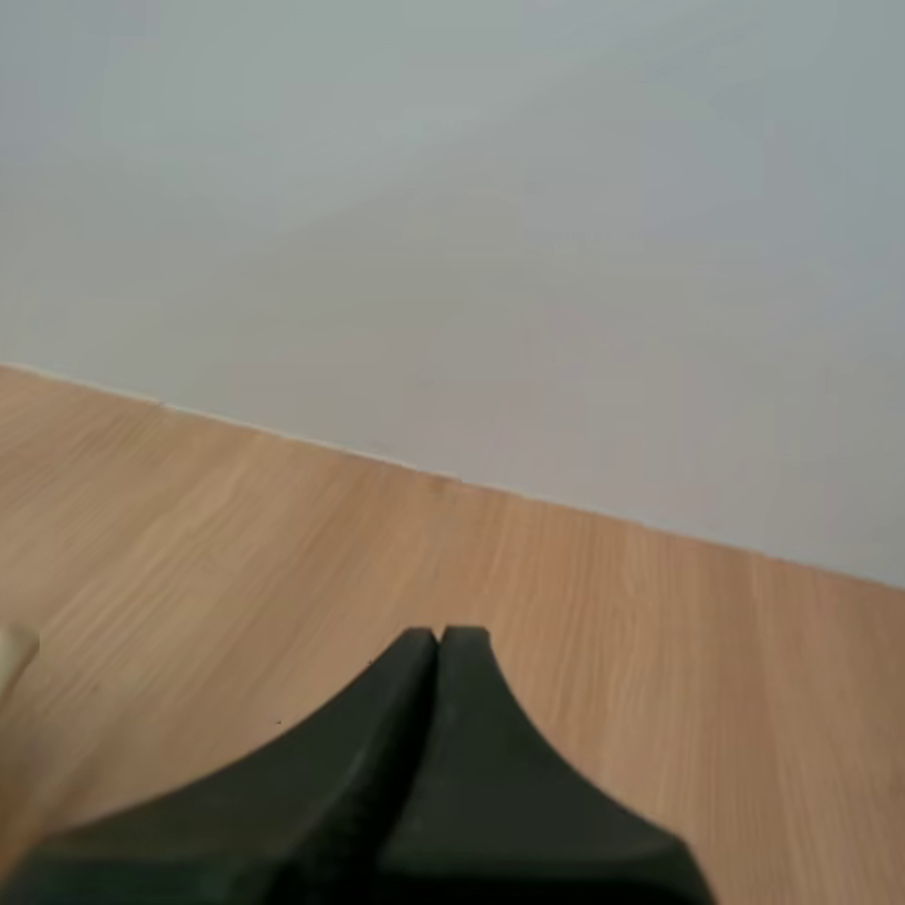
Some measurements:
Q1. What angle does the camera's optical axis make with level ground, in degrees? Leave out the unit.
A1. 31

